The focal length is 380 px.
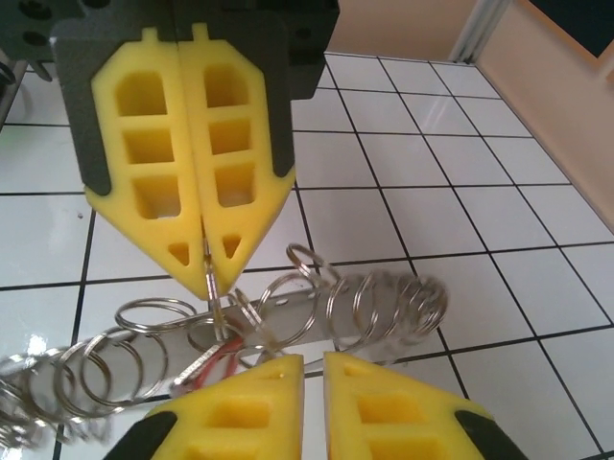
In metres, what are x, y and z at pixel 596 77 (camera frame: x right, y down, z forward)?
(0.411, -0.223, 0.532)

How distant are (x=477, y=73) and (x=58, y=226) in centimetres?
69.7

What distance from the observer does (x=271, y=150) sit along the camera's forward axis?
0.317 feet

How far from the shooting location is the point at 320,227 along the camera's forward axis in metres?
0.39

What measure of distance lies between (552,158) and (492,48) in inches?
10.96

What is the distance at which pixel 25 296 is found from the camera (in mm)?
293

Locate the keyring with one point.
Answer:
[333,327]

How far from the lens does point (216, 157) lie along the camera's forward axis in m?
0.09

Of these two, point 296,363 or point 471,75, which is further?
point 471,75

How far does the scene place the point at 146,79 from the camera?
88 mm

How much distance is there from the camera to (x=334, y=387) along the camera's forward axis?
73 millimetres

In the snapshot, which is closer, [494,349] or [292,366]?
[292,366]

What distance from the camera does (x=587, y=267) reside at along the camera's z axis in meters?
0.43

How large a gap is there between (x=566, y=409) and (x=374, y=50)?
25.32 inches

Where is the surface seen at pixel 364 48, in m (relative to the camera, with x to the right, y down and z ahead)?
(0.108, -0.349, 0.707)

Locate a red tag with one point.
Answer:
(210, 365)

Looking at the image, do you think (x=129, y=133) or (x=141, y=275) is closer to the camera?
(x=129, y=133)

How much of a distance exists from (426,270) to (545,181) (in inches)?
10.67

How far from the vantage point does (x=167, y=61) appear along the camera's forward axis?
0.09 metres
